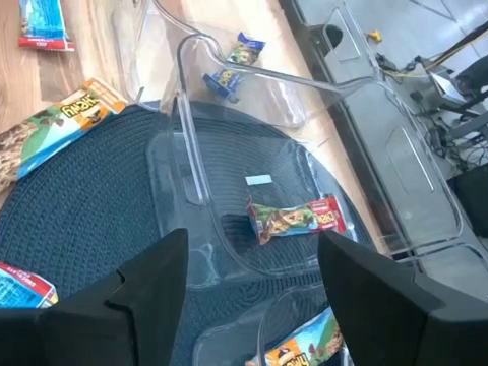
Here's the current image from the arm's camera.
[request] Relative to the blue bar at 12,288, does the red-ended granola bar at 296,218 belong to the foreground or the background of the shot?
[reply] the background
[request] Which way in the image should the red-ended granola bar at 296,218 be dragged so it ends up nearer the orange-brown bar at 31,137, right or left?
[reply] left
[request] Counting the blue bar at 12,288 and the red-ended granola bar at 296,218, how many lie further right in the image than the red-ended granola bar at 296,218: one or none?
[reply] none
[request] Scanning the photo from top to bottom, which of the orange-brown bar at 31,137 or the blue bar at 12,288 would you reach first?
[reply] the orange-brown bar
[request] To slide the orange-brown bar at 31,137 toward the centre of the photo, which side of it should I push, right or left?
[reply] left
